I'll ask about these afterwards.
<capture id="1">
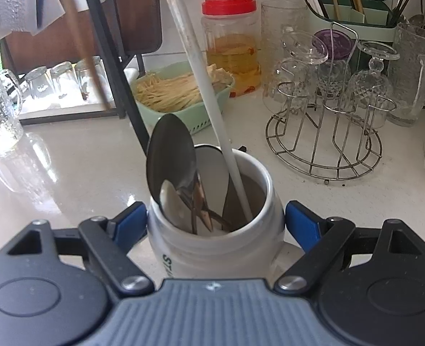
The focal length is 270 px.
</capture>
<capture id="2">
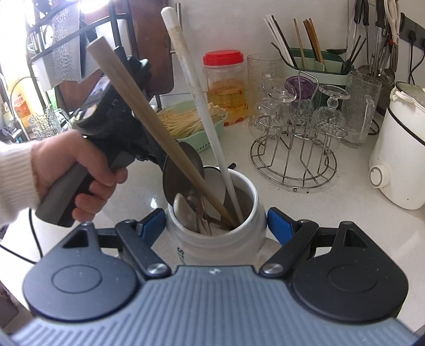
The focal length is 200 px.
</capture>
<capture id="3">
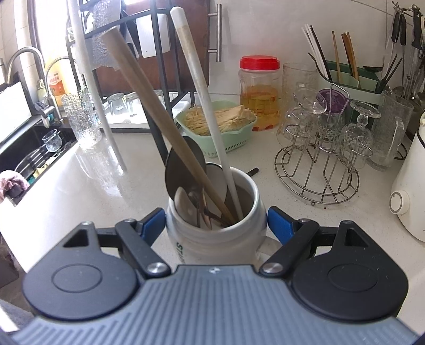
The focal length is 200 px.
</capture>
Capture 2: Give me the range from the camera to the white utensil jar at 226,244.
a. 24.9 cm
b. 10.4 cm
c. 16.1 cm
b

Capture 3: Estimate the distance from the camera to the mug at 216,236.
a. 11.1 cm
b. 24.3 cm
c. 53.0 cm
a

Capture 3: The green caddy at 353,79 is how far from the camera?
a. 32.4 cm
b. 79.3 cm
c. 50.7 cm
a

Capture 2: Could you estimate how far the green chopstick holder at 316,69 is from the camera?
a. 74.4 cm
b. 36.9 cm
b

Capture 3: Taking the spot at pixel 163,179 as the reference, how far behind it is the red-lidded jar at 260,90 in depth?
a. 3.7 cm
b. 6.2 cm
b

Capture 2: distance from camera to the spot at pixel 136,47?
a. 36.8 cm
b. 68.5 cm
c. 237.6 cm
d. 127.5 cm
a

